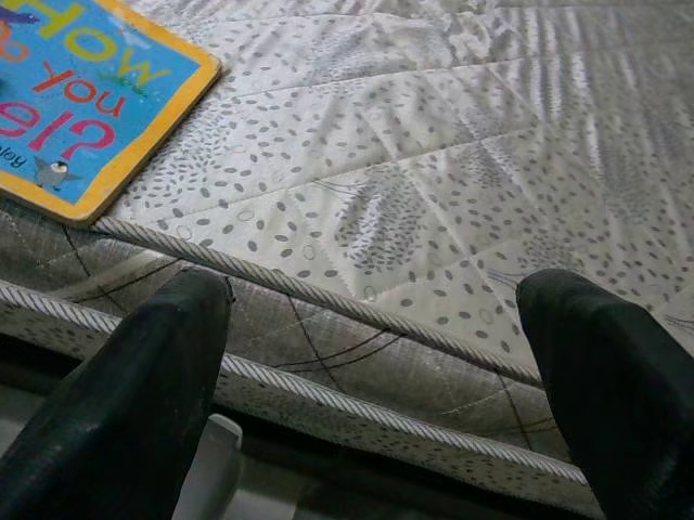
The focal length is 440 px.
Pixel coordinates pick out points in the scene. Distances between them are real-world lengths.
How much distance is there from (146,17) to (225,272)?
0.810ft

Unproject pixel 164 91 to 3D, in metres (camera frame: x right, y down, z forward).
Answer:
(-0.132, -0.119, 0.316)

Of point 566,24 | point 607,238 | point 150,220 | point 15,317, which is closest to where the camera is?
point 150,220

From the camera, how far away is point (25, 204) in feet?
0.808

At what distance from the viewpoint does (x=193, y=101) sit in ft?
1.063

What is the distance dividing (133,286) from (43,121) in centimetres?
11.4

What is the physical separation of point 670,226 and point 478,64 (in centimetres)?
24.9

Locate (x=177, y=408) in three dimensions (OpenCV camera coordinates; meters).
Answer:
(-0.027, 0.024, 0.070)

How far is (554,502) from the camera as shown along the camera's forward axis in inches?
14.86

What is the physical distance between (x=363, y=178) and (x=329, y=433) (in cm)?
20.6

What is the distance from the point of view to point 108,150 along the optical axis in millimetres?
276

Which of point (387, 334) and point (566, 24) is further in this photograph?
point (566, 24)

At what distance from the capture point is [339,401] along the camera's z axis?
29.9 centimetres

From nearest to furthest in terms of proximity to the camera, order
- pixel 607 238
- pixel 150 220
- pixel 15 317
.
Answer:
pixel 150 220 < pixel 15 317 < pixel 607 238

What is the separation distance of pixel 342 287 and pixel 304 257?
0.103 feet

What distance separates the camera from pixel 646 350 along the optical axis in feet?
0.210

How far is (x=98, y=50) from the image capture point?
30.9 cm

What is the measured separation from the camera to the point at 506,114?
43.3 centimetres

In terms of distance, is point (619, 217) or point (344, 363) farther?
point (619, 217)

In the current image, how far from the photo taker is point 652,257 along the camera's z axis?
38.3 centimetres

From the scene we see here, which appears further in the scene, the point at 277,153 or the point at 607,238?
the point at 607,238

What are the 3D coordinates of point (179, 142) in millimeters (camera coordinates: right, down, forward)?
(-117, -80, 306)

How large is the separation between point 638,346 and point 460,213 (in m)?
0.286
